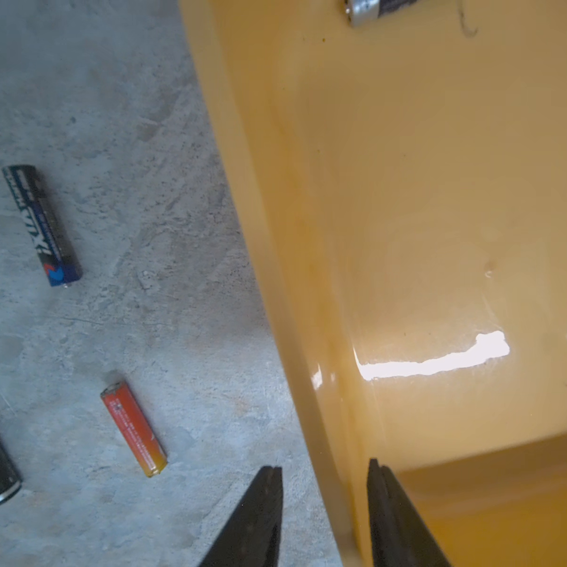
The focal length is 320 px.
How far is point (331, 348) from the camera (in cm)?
13.4
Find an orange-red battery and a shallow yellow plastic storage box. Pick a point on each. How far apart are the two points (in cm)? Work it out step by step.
Orange-red battery: at (116, 396), depth ≈ 13.7 cm
Shallow yellow plastic storage box: at (533, 343), depth ≈ 14.1 cm
Difference across the image ≈ 18.3 cm
Depth difference = 14.1 - 13.7 = 0.4 cm
Total distance = √(difference across the image² + depth difference²) = √(18.3² + 0.4²) = 18.3 cm
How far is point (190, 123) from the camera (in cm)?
11.7
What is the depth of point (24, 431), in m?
0.15
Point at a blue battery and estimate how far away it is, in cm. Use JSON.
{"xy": [22, 178], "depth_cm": 11.4}
